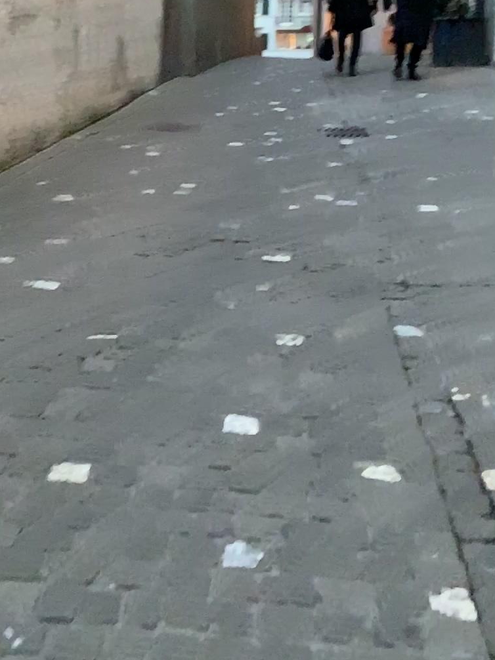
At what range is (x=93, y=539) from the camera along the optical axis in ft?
7.32

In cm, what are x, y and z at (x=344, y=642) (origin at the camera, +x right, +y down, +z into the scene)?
(17, 56, 196)

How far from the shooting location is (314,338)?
346 centimetres

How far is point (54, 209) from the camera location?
486 centimetres

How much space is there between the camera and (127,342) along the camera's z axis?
3.33 meters

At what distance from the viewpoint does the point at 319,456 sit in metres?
2.67

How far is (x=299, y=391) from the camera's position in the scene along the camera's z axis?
3036mm

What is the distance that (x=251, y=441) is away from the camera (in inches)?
107

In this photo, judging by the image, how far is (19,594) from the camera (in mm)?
2029

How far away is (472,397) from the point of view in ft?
10.0
